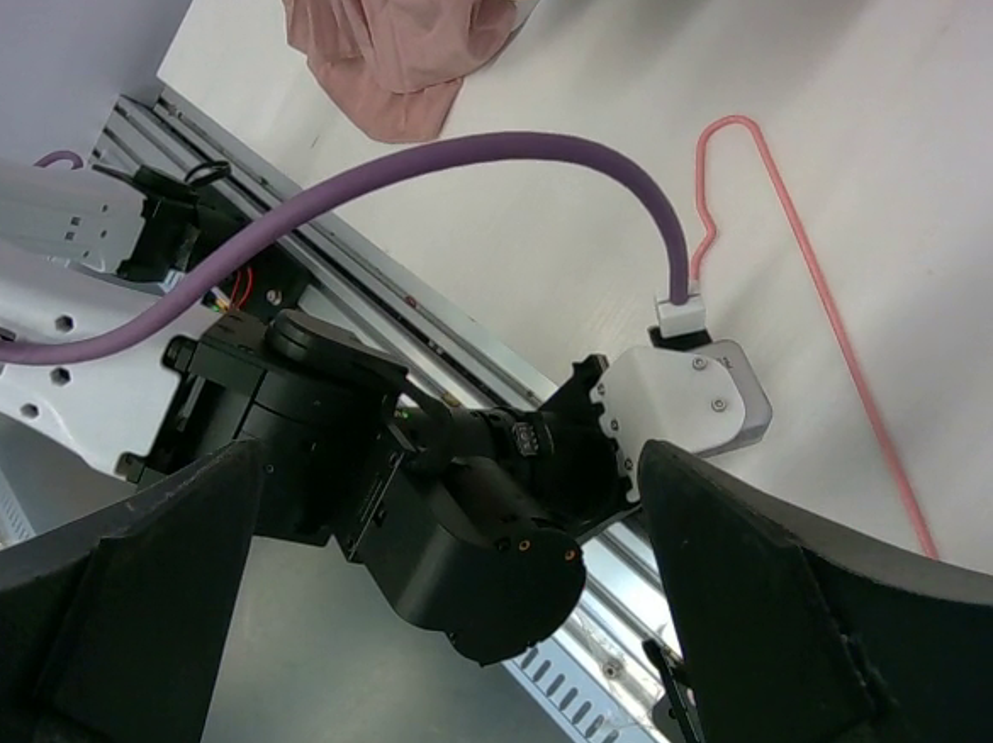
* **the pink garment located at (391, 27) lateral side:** Left
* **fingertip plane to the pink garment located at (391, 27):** 42.7 centimetres
